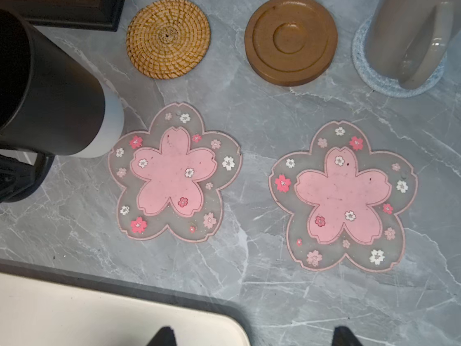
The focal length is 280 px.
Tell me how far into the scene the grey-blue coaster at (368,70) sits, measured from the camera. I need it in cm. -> 31.8
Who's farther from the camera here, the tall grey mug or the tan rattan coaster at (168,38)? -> tan rattan coaster
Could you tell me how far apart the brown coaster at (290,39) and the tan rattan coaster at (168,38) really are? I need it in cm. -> 15.2
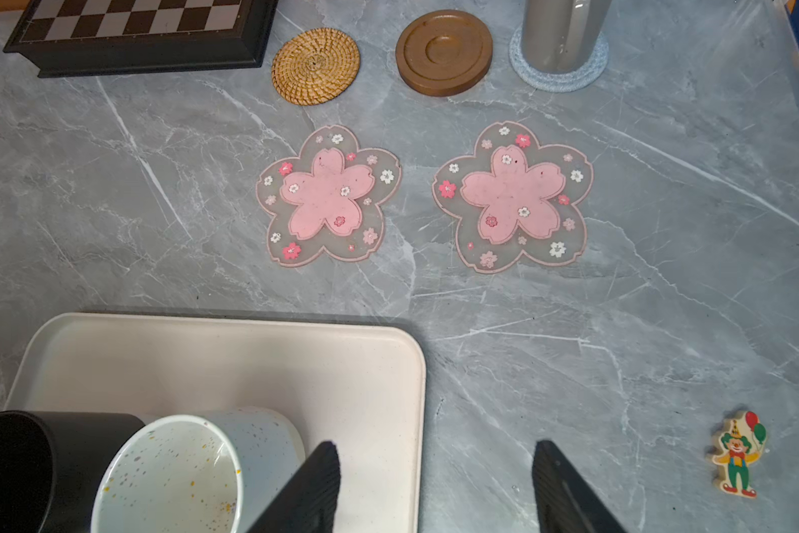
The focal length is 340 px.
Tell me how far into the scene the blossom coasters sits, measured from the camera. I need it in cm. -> 35.1
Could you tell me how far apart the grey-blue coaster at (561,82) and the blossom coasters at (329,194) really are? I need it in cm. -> 26.7
